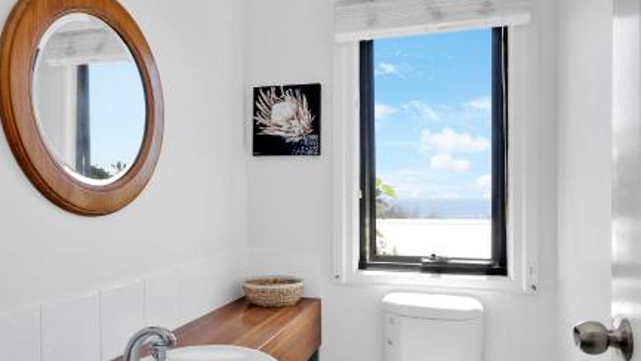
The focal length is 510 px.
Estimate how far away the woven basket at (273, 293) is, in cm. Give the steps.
Opposite edges: (242, 289), (304, 289)
Real span ≈ 24.7 cm
Span in pixels = 304 − 242 = 62 px
Depth = focal length × real span / span in pixels = 510 × 24.7 / 62 = 203.2 cm
